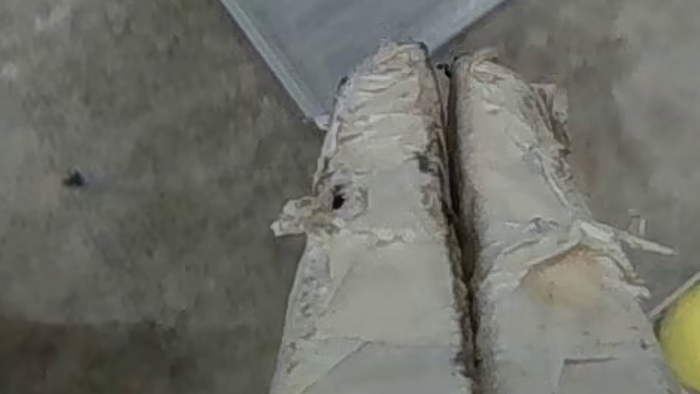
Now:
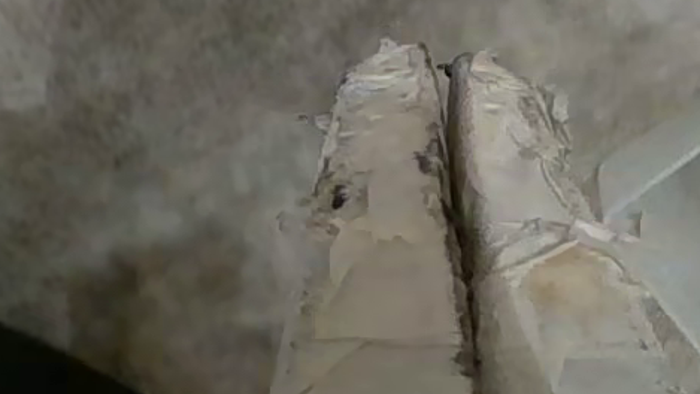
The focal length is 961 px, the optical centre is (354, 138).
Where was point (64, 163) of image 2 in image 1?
[127, 369]
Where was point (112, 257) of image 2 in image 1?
out of view
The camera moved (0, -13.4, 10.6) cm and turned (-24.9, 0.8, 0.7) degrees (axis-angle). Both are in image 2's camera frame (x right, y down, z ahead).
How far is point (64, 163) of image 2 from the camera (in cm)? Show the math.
Match in image 1: (127, 369)
Lens distortion: small
With the camera's turn undone = (127, 369) rotated by (24.9, -0.8, -0.7) degrees = (115, -53)
Shift in y = -53 − 163 = -216 px
Pixels from centre = -53 − 138 = -191 px
Depth = (focal length × move down − pixels from centre × move ahead) ÷ shift = (961 × (-13.4) − (-191) × 10.6) ÷ (-216) = (-12877.4 − (-2024.6)) ÷ (-216) = -10852.8 ÷ (-216) = 50.2 cm
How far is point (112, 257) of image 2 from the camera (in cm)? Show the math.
Match in image 1: out of view, so can't triangulate
Depth ≈ 51.7 cm
